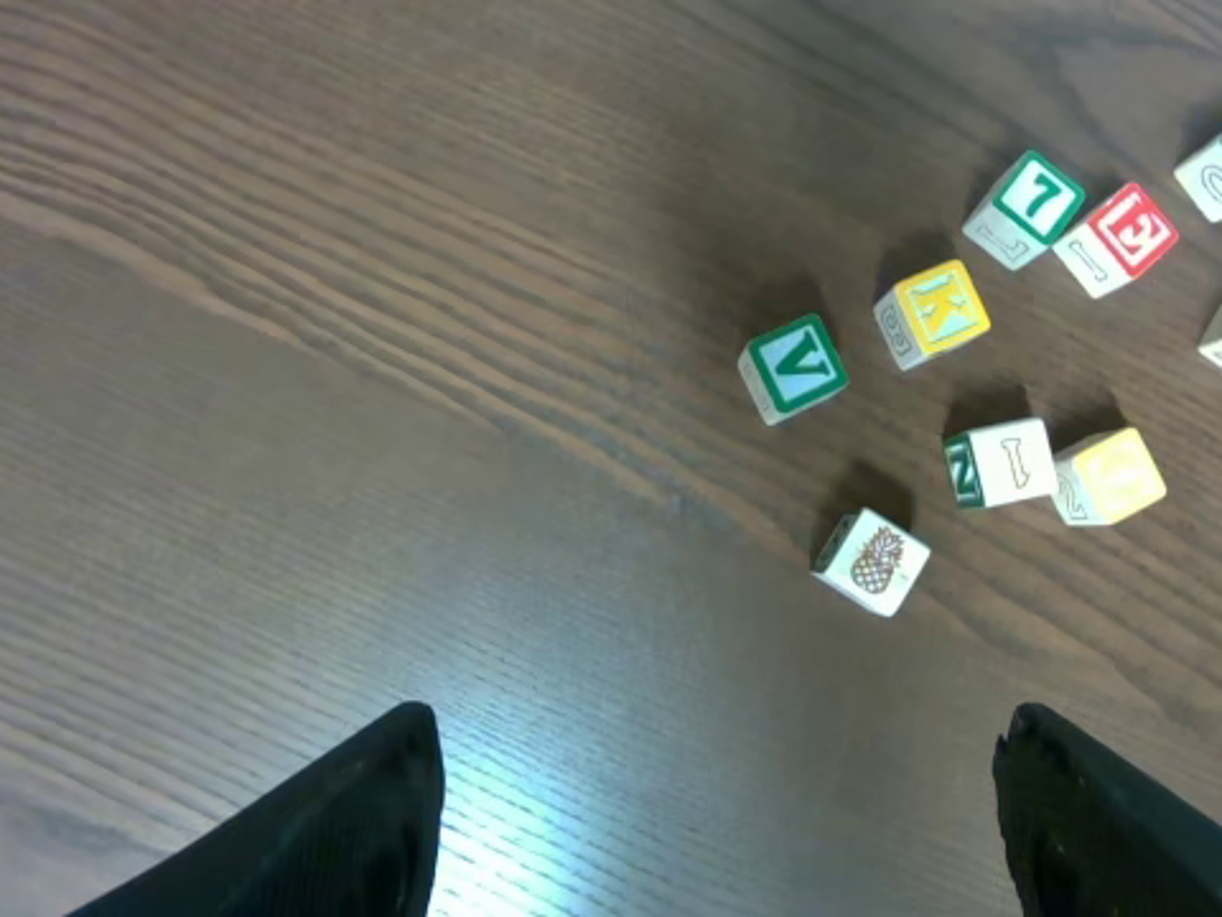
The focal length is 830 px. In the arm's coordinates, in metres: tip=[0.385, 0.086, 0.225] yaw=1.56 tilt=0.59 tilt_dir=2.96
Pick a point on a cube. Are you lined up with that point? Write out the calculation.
Cube: at (869, 561)
Going straight down, the gripper lands at: (644, 617)
Offset right in the picture ~ 0.081 m
Offset up in the picture ~ 0.022 m
Picture right, in the arm's axes = (cos(yaw), sin(yaw)) = (cos(1.56), sin(1.56)) = (0.011, 1.000)
Picture up, in the arm's axes = (-sin(yaw), cos(yaw)) = (-1.000, 0.011)
Move = offset right * picture right + offset up * picture up = 0.081 * (0.011, 1.000) + 0.022 * (-1.000, 0.011) = (-0.021, 0.081) m
Target = tip + move = (0.385, 0.086) + (-0.021, 0.081) = (0.364, 0.167) m
Length of the move = sqrt((-0.021)**2 + 0.081**2) = 0.084 m
Lined up (within 0.02 m)? 0.084 >= 0.02, so no
